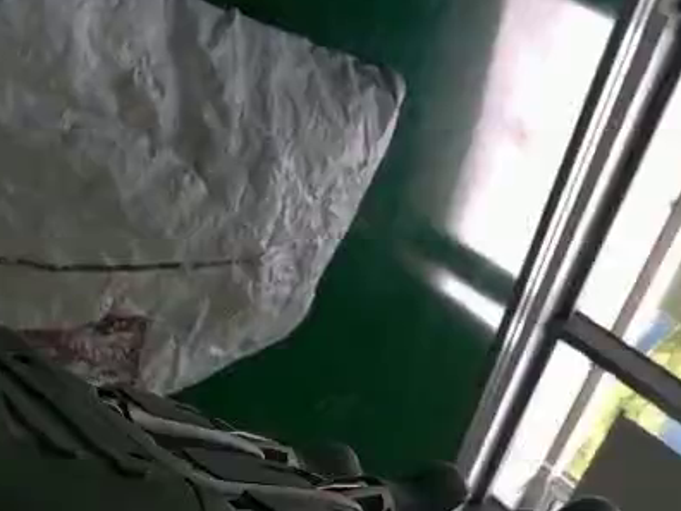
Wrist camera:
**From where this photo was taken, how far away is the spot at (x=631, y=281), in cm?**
Approximately 308.1 cm.

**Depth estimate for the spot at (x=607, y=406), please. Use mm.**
Approximately 3187 mm.

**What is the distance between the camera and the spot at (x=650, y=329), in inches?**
Looks like 121.1 in.

